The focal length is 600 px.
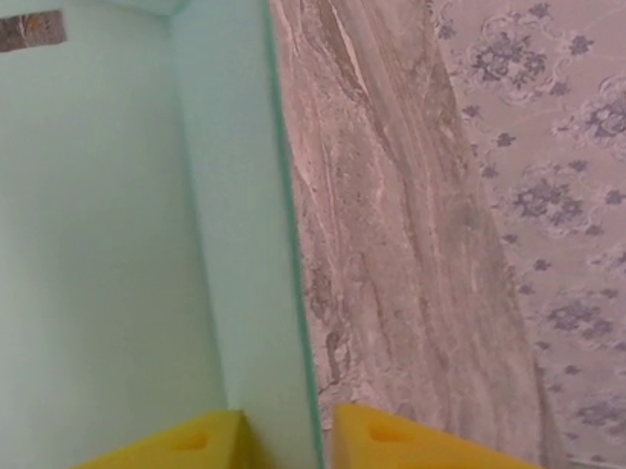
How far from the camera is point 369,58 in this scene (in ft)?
1.105

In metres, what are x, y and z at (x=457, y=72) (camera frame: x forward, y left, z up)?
(0.443, -0.107, 0.121)

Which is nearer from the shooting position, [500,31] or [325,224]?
[325,224]

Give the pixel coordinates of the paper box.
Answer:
[8, 241]

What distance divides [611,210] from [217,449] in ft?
1.439

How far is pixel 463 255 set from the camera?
1.378 feet

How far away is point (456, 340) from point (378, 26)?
207mm

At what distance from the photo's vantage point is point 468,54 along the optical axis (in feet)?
1.414

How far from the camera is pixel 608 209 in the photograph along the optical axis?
17.58 inches

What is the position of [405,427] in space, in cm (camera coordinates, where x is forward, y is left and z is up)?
(8.3, -1.3, -2.6)

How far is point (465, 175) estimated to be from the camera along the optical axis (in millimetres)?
427

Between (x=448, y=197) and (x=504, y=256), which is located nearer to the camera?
(x=448, y=197)

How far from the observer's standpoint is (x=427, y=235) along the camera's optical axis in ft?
1.244

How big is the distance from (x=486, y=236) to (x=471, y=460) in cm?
39.6

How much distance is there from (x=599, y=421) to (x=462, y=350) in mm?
247

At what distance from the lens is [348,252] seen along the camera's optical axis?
1.016 ft

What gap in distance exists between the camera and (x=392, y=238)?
34.5cm

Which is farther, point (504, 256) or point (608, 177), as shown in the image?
point (504, 256)
